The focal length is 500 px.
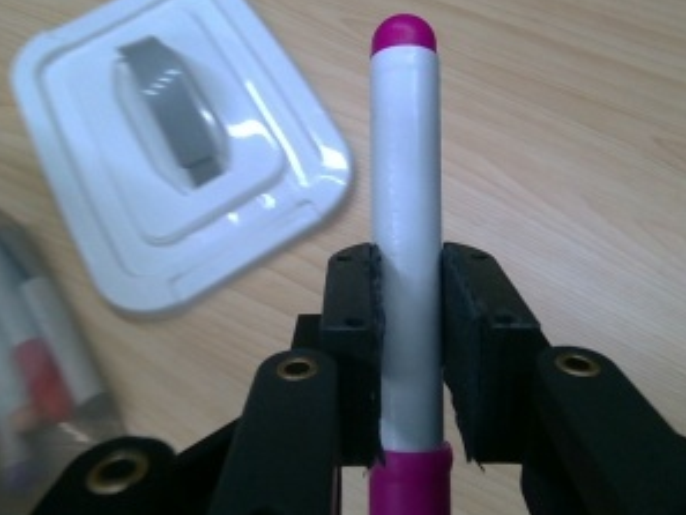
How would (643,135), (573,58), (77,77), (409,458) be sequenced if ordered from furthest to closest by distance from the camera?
(77,77) → (573,58) → (643,135) → (409,458)

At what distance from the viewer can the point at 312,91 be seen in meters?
0.333

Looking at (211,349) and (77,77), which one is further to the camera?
(77,77)

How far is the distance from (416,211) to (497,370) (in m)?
0.034

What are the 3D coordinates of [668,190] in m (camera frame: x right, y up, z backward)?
(0.187, 0.039, -0.278)

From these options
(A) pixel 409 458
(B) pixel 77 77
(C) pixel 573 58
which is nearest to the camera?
(A) pixel 409 458

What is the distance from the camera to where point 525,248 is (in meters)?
0.278

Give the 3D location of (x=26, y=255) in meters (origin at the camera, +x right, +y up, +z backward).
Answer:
(-0.186, 0.001, -0.303)

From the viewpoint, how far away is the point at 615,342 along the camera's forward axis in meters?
0.255

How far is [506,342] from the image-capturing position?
7.2cm

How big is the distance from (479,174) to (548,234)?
5.4 cm

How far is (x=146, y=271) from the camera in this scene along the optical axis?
295 mm

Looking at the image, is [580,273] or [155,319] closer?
[580,273]

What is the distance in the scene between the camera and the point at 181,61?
1.130 ft

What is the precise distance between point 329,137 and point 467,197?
9.1cm

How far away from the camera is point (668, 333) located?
0.830 feet

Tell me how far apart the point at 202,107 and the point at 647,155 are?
0.275 metres

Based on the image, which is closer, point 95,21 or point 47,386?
point 47,386

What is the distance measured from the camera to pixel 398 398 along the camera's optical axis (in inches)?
3.60

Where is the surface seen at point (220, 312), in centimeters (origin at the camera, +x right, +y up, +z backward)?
(-6.9, -3.1, -28.9)

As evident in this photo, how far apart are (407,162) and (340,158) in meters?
0.210

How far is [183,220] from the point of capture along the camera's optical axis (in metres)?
0.301

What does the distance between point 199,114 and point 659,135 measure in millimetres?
274
